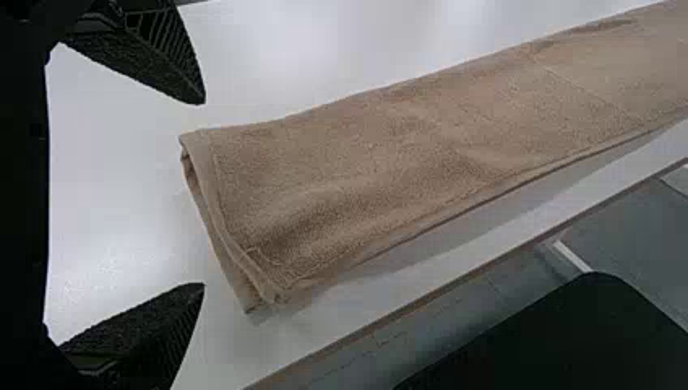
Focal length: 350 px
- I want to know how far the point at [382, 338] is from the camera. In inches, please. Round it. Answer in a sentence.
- It's roughly 39 in from the lens.
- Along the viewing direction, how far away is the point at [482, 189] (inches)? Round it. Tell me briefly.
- Around 11 in.
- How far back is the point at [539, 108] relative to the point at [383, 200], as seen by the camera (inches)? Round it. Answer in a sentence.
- It's 3 in farther away.
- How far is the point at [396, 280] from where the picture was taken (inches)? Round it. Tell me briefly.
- Estimated at 9 in.
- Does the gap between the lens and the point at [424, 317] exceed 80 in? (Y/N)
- N
